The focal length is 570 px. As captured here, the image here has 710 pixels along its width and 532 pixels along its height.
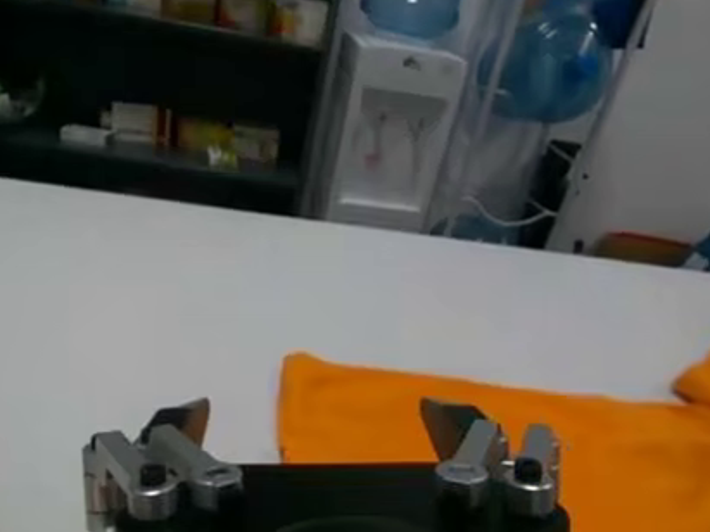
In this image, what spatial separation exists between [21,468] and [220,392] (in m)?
0.119

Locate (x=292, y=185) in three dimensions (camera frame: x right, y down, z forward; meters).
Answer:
(-0.186, -0.235, 1.662)

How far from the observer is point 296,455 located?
31.7cm

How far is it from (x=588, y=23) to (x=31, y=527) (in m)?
1.772

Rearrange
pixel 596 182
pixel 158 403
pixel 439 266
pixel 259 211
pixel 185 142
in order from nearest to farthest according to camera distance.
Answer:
pixel 158 403
pixel 439 266
pixel 185 142
pixel 259 211
pixel 596 182

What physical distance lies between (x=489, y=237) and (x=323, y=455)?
1.666m

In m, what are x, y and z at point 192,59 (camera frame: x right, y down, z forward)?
(-0.510, -0.645, 1.739)

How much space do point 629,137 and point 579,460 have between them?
78.62 inches

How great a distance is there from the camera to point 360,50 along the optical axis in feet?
4.777

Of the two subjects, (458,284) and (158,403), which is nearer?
(158,403)

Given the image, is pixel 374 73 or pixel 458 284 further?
pixel 374 73

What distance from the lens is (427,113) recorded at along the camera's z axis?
1.571 meters

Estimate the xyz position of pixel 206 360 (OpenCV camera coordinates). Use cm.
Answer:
(-10.1, 6.3, 37.4)

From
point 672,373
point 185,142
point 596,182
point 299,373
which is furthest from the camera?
point 596,182

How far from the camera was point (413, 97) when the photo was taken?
1538mm

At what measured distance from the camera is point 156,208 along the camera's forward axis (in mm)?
558

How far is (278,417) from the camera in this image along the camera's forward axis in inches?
13.46

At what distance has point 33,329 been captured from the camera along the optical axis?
359 millimetres

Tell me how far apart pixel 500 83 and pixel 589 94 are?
0.785 feet

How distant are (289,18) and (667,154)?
1451 mm

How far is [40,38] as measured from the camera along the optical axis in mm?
1636

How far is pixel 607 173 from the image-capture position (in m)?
2.152
